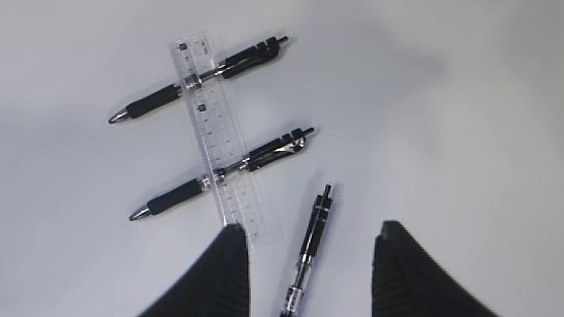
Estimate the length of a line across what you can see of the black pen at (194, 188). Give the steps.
Physical size ≈ 14.4 cm
Edge pixels: (129, 220), (310, 134)
Apparent size = √((310 - 129)² + (220 - 134)²) = 200 px
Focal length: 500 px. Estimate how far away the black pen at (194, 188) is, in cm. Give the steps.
Depth = focal length · physical size / apparent size = 500 · 14.4 / 200 = 36.0 cm
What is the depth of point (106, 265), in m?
0.356
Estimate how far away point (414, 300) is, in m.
0.084
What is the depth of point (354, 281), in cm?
35.7
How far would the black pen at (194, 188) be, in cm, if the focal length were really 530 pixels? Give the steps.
Depth = focal length · physical size / apparent size = 530 · 14.4 / 200 = 38.2 cm
